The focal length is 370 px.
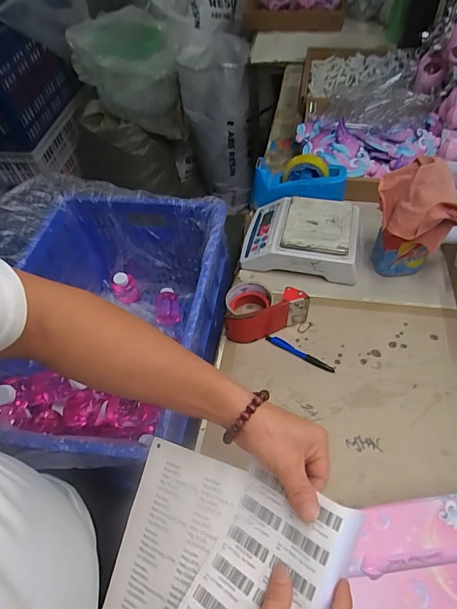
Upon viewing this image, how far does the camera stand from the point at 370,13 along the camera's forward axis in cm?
160.4

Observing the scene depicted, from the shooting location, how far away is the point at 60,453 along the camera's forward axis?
471mm

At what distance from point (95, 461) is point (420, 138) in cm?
95.3

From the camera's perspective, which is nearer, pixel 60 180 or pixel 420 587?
pixel 420 587

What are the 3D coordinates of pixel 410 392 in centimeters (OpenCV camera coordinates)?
(29.0, 14.1, 56.9)

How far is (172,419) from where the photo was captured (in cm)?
48.8

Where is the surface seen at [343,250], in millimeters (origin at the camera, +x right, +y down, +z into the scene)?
(212, -97, 681)

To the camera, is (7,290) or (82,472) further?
(82,472)

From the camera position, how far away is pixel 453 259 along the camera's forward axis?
65.9cm

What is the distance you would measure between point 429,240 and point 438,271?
0.481ft

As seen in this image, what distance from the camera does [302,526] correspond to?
0.32 meters

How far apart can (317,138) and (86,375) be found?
83.2 cm

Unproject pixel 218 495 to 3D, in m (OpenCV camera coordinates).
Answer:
(-0.010, 0.196, 0.370)

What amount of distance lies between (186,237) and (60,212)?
0.26 meters

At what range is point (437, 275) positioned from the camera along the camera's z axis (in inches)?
28.64

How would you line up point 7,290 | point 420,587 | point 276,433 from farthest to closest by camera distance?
point 420,587
point 276,433
point 7,290

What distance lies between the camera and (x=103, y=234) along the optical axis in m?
0.86

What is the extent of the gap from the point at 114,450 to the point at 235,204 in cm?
174.4

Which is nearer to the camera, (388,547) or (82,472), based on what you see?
(388,547)

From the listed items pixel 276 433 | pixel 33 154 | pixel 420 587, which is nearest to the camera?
pixel 276 433

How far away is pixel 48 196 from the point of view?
787 millimetres

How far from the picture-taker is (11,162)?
184.9 cm

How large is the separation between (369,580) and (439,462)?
21.0 centimetres
